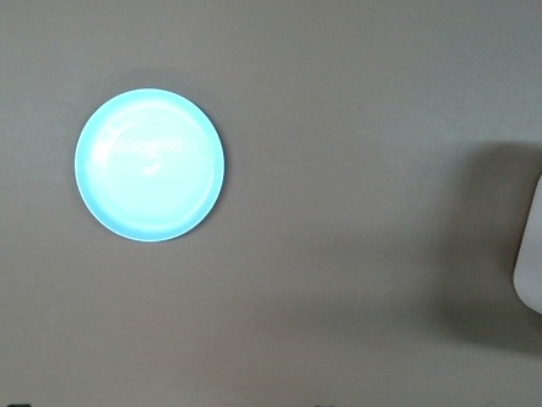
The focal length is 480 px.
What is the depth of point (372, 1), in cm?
55.7
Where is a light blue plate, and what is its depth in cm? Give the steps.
Pixel: (147, 147)
Edge pixels: (149, 90), (149, 240)
Span in pixels = 240 - 90 = 150 px
Physical span ≈ 18.4 cm
Distance from the camera = focal length · physical span / span in pixels = 480 · 18.4 / 150 = 58.9 cm
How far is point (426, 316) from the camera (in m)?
0.610
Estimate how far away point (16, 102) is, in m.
0.599
